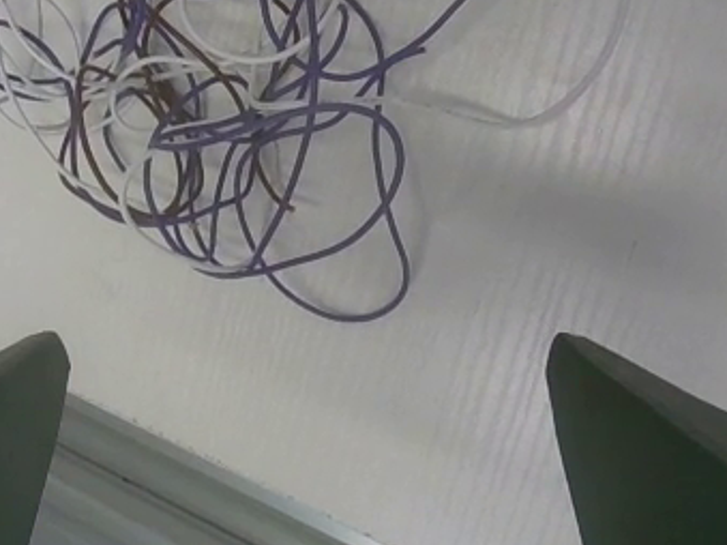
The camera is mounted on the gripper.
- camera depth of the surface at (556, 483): 25.3 cm
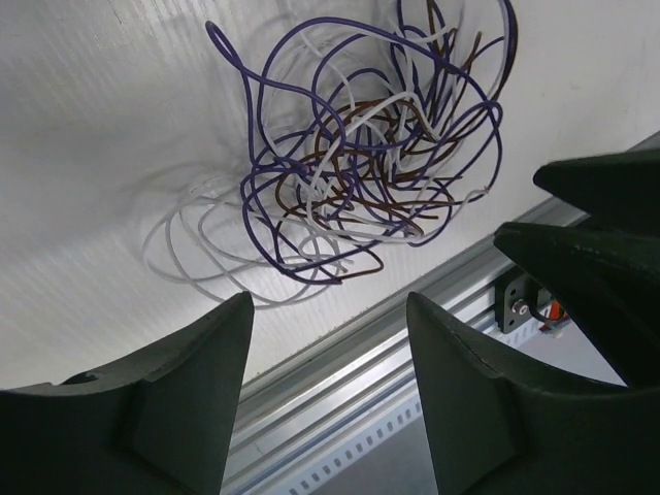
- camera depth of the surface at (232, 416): 11.9 cm
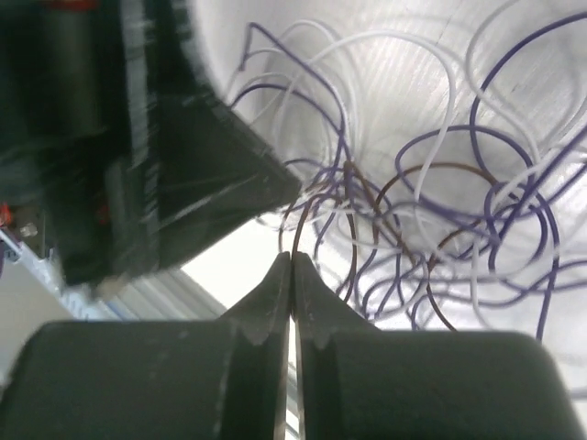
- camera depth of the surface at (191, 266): 25.6 cm
